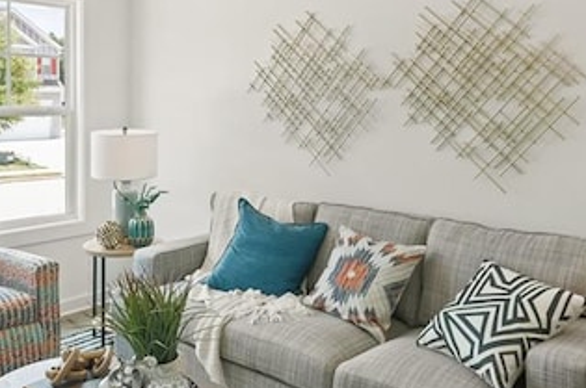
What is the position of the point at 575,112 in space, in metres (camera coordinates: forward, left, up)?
(2.65, -1.08, 0.32)

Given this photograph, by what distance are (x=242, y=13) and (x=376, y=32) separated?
92cm

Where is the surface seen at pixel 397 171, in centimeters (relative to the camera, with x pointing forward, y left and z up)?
(317, -48, 11)

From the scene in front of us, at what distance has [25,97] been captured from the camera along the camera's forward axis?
3.99 meters

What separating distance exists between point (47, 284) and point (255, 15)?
1.82m

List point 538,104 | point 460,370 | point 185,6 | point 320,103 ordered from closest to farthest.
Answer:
1. point 460,370
2. point 538,104
3. point 320,103
4. point 185,6

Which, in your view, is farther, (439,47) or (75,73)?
(75,73)

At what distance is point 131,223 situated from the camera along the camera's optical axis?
3.58 metres

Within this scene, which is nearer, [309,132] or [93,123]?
[309,132]

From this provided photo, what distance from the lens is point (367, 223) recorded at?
3.06 m

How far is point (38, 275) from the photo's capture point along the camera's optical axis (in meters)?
2.99

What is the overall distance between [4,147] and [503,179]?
9.36ft

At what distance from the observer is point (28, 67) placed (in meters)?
4.00

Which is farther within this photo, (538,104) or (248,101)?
(248,101)

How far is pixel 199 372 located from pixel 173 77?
2.08 metres

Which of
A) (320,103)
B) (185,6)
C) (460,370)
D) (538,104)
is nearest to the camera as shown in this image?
(460,370)

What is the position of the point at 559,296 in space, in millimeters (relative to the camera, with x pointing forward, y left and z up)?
(2256, -850, -325)

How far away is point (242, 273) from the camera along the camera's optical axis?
9.92 ft

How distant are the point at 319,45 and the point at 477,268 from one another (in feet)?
4.64

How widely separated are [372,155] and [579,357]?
147 centimetres

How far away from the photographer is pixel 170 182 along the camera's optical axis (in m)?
4.26

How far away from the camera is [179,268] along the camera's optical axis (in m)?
3.34

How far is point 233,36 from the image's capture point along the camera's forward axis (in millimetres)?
3816
